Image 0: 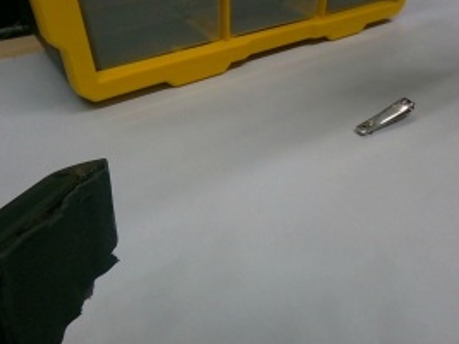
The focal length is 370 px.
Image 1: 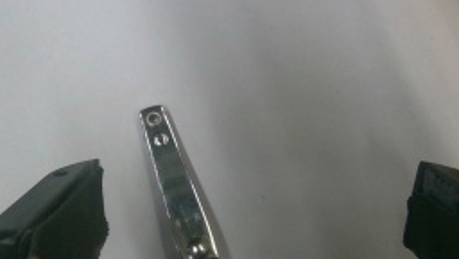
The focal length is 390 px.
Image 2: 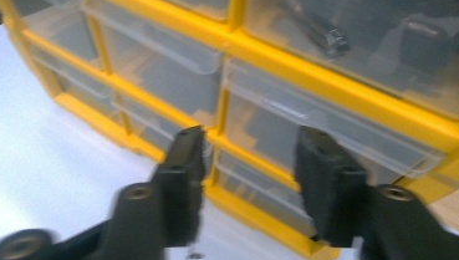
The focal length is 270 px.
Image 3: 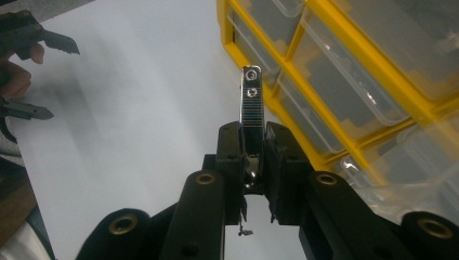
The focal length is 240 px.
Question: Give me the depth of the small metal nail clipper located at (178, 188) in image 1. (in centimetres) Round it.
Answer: 13 centimeters

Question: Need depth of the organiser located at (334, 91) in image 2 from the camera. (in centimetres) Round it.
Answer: 13 centimeters

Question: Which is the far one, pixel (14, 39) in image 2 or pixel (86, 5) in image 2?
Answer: pixel (14, 39) in image 2

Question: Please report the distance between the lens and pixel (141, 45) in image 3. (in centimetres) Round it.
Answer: 42 centimeters

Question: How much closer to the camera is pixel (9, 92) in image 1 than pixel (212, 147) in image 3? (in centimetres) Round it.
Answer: 23 centimeters

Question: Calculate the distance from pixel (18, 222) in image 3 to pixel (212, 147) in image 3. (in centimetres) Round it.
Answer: 34 centimeters

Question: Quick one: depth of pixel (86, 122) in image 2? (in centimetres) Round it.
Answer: 34 centimeters

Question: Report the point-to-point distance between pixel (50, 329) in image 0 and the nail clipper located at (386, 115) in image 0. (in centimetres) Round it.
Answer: 27 centimeters

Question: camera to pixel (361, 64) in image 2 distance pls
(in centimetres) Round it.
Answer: 13 centimeters

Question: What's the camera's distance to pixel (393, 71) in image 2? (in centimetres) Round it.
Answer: 12 centimeters

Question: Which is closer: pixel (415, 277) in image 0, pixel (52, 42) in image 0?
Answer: pixel (415, 277) in image 0

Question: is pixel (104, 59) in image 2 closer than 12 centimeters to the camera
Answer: no

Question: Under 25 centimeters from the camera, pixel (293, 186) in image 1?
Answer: yes

